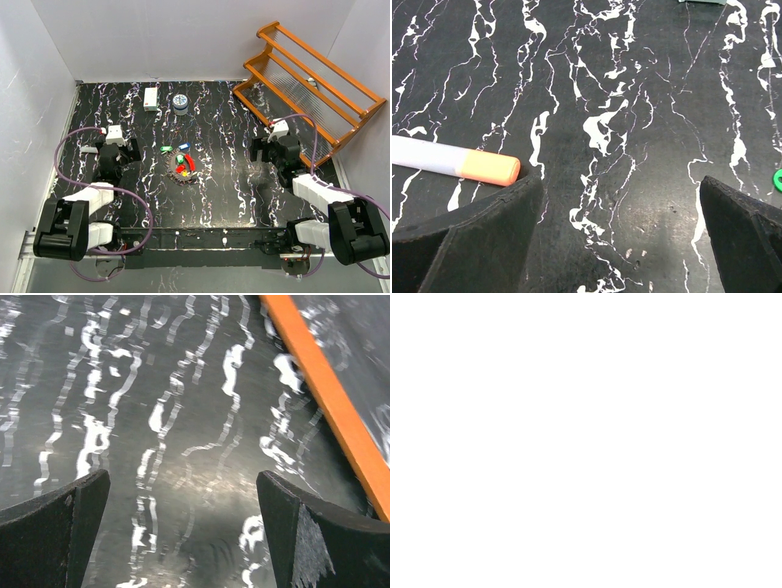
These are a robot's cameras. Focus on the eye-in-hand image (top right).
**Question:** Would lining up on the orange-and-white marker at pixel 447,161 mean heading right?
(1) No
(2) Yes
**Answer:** 1

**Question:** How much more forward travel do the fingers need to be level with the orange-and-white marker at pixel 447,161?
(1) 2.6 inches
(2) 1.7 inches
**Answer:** 2

